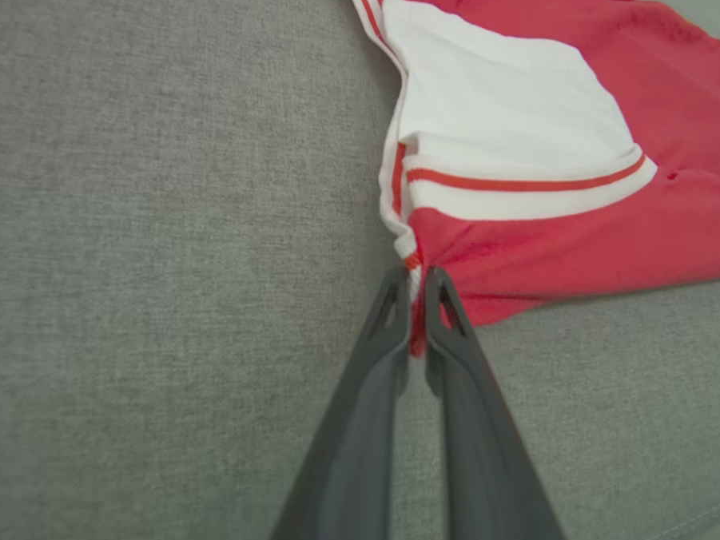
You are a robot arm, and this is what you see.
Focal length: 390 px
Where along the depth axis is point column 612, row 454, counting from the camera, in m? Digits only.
0.15
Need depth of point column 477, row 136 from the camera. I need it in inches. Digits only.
6
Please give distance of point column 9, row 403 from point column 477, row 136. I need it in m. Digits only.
0.17
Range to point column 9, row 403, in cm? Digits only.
10
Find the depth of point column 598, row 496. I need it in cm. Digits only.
14
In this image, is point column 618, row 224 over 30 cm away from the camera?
no
